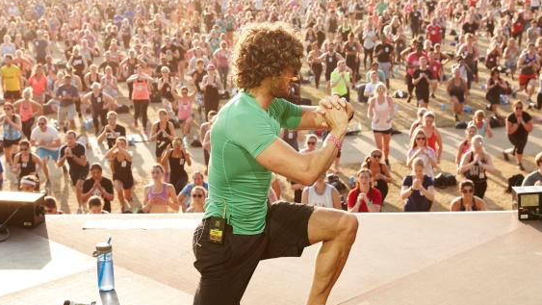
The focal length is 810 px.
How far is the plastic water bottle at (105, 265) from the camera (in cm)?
485.5
